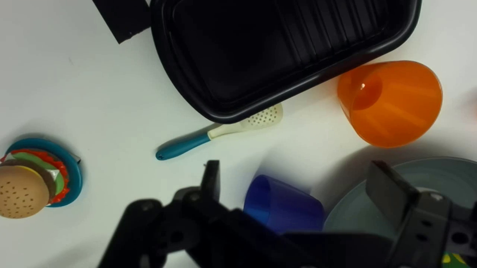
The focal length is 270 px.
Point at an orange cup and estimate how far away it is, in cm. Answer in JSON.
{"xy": [391, 104], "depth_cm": 28.9}
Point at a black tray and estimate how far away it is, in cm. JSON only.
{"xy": [242, 56], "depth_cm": 29.6}
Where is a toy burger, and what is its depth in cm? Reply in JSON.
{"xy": [26, 189], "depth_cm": 28.9}
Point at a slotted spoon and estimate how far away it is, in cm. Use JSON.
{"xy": [186, 144], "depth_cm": 32.4}
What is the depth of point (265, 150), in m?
0.340
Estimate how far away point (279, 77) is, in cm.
30.2
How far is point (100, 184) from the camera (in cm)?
35.9
